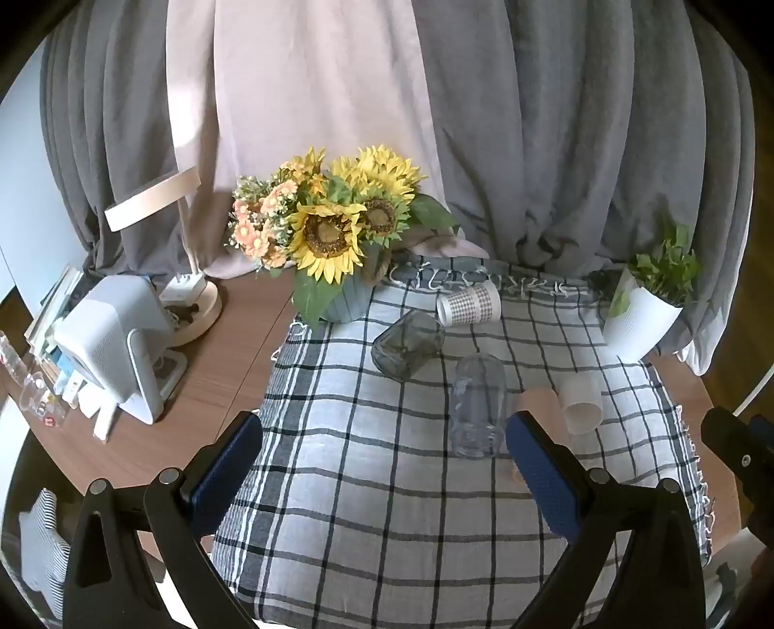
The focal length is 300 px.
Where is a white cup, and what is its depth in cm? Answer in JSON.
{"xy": [579, 389], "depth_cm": 32.6}
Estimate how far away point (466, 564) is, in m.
0.230
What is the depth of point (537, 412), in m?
0.308
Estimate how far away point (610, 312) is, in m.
0.381
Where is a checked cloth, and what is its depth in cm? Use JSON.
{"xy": [356, 520], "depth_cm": 27.2}
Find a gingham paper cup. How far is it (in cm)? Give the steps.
Pixel: (477, 304)
Opposite edges: (464, 289), (472, 323)
Apparent size = sqrt((472 - 464)^2 + (323 - 289)^2) = 35 px
Real size ≈ 5.7 cm
Depth = focal length * real size / apparent size = 300 * 5.7 / 35 = 48.9 cm
